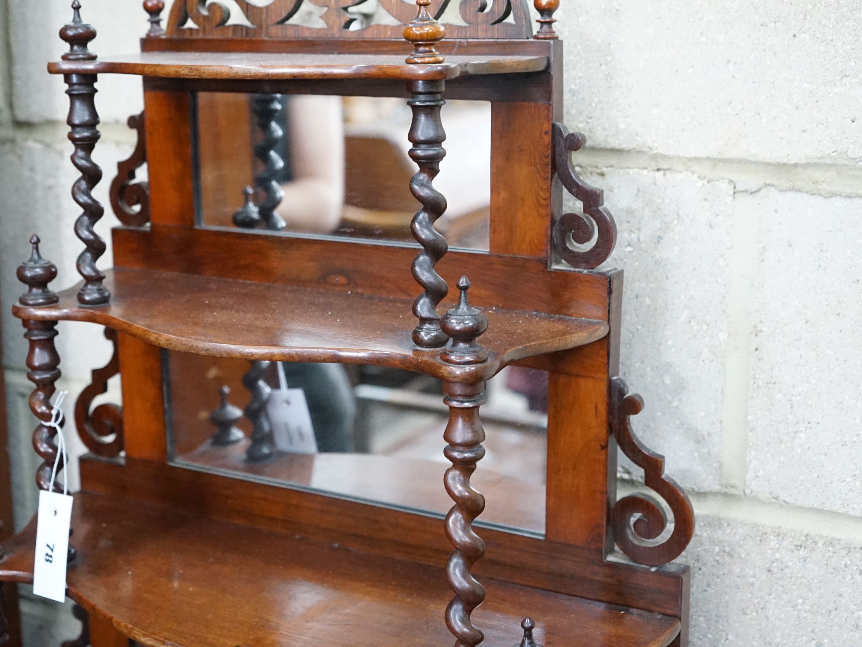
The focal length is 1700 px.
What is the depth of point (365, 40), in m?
1.359
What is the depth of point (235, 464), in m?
1.533
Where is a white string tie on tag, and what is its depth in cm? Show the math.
Position in the image: (61, 442)
Endpoints: (57, 392), (65, 493)
Size in pixels = √((65 − 57)² + (493 − 392)²) = 101 px
True size ≈ 8.6 cm
Depth = focal length × true size / size in pixels = 1700 × 8.6 / 101 = 144.8 cm
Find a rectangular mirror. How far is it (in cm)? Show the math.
Position in the image: (368, 433)
Endpoints: (167, 407), (545, 460)
Size in pixels = √((545 − 167)² + (460 − 407)²) = 382 px
True size ≈ 33.5 cm
Depth = focal length × true size / size in pixels = 1700 × 33.5 / 382 = 149.1 cm
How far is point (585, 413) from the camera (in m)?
1.343
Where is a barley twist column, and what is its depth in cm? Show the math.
Position in the image: (84, 158)
Endpoints: (75, 0), (93, 304)
Size in pixels = √((93 − 75)² + (304 − 0)²) = 305 px
True size ≈ 24.8 cm
Depth = focal length × true size / size in pixels = 1700 × 24.8 / 305 = 138.2 cm
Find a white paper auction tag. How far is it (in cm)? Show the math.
Position in the image: (51, 544)
Endpoints: (49, 598), (54, 493)
Size in pixels = √((54 − 49)² + (598 − 493)²) = 105 px
True size ≈ 8.8 cm
Depth = focal length × true size / size in pixels = 1700 × 8.8 / 105 = 142.5 cm
